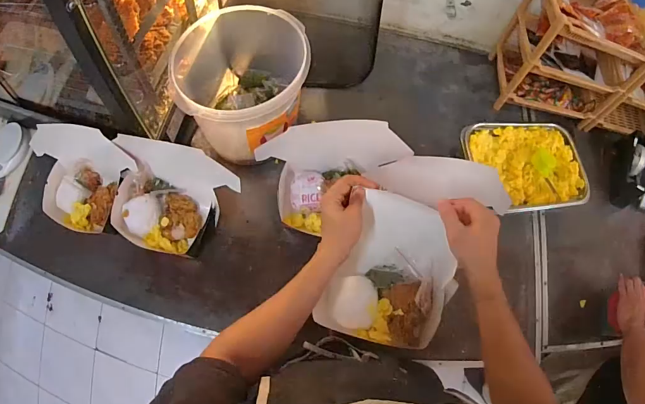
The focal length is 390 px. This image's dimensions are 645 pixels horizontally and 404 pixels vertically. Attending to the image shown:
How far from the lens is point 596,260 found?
2.455 ft

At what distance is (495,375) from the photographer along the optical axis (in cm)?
44.1

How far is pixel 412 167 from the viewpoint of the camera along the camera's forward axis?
720 mm

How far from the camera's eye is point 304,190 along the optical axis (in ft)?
2.369

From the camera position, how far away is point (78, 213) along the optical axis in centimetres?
68.0

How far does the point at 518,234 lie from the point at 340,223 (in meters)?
0.431

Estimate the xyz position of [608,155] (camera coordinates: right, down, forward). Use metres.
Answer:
(0.776, -0.105, 0.848)

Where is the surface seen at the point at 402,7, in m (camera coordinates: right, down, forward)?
(0.187, -0.483, 0.866)

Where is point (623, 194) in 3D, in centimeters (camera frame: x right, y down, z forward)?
(78.3, 0.9, 80.0)

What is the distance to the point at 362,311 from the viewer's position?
1.984 feet

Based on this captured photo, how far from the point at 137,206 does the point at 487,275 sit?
628 millimetres

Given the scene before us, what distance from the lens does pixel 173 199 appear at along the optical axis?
71.5cm

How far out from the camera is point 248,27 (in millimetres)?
830

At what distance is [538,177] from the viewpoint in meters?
0.760
